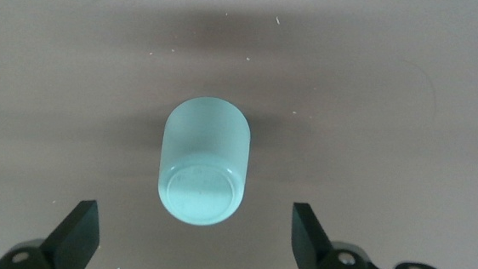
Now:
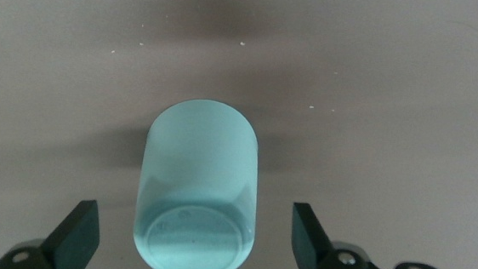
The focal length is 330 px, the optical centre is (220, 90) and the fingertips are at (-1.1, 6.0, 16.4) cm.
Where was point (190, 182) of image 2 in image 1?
[203, 150]
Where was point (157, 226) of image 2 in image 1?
[177, 178]
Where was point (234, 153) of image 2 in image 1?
[234, 137]
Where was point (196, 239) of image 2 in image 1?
[203, 191]
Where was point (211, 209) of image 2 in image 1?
[216, 169]
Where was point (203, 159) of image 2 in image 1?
[212, 138]
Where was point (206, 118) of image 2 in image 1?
[215, 111]
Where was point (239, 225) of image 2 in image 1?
[234, 183]
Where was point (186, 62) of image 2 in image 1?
[204, 68]
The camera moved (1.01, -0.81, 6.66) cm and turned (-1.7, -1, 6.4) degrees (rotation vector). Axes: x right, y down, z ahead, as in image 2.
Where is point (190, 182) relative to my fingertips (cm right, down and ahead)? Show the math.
In image 1: (203, 150)
Lens distortion: small
Without the rotation = (203, 150) rotated by (1.7, 1, -6.4) degrees = (215, 141)
Disparity in y = 141 - 182 = -41 px
Pixels from centre = 141 - 90 = 51 px
Depth = (focal length × move down - pixels from centre × move ahead) / disparity = (330 × (-0.81) - 51 × 6.66) / (-41) = (-267.3 - 339.66) / (-41) = -606.96 / (-41) = 14.8 cm
Right of the camera = (x - centre x) × depth / focal length = (190 - 220) × 14.8 / 330 = -1.3 cm
Down from the camera = (y - centre y) × depth / focal length = (182 - 90) × 14.8 / 330 = 4.1 cm
Offset = (right, down, depth) - fingertips = (-1.3, 4.1, 14.8) - (-1.1, 6.0, 16.4) = (-0.2, -1.9, -1.6) cm
Between the fingers? no
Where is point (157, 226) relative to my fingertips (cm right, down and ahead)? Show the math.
In image 1: (177, 178)
Lens distortion: small
Without the rotation = (177, 178) rotated by (1.7, 1, -6.4) degrees = (193, 171)
Disparity in y = 171 - 226 = -55 px
Pixels from centre = 171 - 90 = 81 px
Depth = (focal length × move down - pixels from centre × move ahead) / disparity = (330 × (-0.81) - 81 × 6.66) / (-55) = (-267.3 - 539.46) / (-55) = -806.76 / (-55) = 14.7 cm
Right of the camera = (x - centre x) × depth / focal length = (157 - 220) × 14.7 / 330 = -2.8 cm
Down from the camera = (y - centre y) × depth / focal length = (226 - 90) × 14.7 / 330 = 6.1 cm
Offset = (right, down, depth) - fingertips = (-2.8, 6.1, 14.7) - (-1.1, 6.0, 16.4) = (-1.7, 0.1, -1.7) cm
Between the fingers? yes
